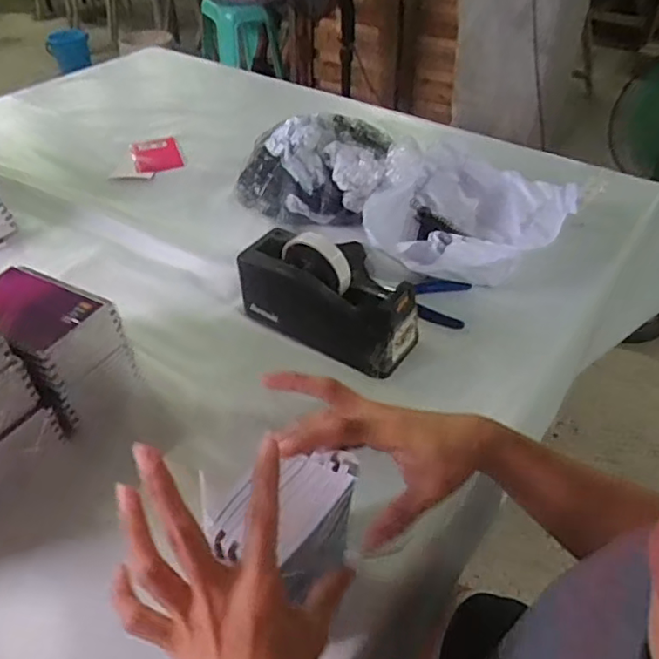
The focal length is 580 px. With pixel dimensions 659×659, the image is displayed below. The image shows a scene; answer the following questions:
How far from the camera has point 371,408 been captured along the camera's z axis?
388mm

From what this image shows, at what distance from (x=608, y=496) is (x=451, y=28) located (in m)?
2.101

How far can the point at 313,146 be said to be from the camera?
2.513 feet

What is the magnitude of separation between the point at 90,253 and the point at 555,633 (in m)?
0.710

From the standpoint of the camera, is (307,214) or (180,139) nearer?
(307,214)

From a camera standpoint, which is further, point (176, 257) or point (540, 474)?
point (176, 257)

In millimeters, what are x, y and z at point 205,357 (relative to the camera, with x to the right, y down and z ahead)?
(-140, 32, 655)

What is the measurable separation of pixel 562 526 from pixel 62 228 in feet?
2.471

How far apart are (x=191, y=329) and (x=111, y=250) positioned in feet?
0.652

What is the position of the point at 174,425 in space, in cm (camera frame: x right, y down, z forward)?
(-15.9, 9.9, 59.7)

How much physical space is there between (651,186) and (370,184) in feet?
1.565

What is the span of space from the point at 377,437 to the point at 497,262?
1.249 ft

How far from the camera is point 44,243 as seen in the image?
0.817 metres

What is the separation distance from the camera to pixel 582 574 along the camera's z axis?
333 millimetres

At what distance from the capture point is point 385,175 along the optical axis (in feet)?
2.434

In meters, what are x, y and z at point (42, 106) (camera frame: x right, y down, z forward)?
(-0.597, -0.463, 1.210)

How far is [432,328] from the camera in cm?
67.7

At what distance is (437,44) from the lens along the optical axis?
217.1 centimetres

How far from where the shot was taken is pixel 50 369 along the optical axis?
525 millimetres

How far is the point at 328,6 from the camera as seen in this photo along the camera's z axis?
202.4cm

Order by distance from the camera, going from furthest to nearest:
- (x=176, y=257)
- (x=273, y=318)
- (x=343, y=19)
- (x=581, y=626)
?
(x=343, y=19) > (x=176, y=257) > (x=273, y=318) > (x=581, y=626)

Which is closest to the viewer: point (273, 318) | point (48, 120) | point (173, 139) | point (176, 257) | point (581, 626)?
point (581, 626)

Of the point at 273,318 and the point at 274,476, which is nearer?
the point at 274,476
